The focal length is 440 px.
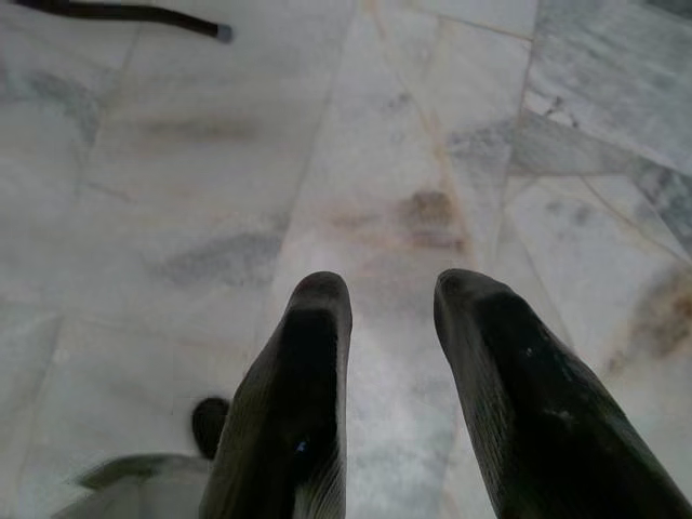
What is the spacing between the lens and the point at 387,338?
656mm

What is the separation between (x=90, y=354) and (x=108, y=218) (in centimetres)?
20.2

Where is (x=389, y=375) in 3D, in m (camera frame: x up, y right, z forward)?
(-0.183, 0.062, 0.644)

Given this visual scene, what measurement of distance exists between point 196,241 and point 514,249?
50.3 cm

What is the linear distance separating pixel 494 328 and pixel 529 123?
2.560 feet

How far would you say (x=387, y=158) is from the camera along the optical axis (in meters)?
0.717

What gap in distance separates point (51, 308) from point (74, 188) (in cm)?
18.6

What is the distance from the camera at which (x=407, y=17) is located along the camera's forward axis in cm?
78.1

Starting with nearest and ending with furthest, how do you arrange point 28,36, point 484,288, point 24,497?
point 484,288 → point 24,497 → point 28,36

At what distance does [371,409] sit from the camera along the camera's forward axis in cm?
63.2

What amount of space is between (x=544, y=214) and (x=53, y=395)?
79.1 centimetres

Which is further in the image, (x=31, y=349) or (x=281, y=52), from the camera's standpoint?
(x=281, y=52)

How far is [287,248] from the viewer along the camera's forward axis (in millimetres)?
673

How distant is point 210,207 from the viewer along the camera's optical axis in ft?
2.220

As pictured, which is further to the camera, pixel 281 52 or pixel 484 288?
pixel 281 52

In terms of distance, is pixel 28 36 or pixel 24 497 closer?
pixel 24 497

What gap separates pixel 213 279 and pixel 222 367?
0.130 meters

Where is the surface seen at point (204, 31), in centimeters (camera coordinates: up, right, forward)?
(36.4, -23.7, 71.4)

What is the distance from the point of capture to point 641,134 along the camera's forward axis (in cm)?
77.8

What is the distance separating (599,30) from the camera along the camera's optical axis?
81.9cm

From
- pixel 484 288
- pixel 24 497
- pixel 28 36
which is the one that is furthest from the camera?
pixel 28 36

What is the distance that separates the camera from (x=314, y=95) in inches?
29.00

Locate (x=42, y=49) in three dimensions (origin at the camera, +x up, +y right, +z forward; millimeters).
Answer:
(341, -515, 727)
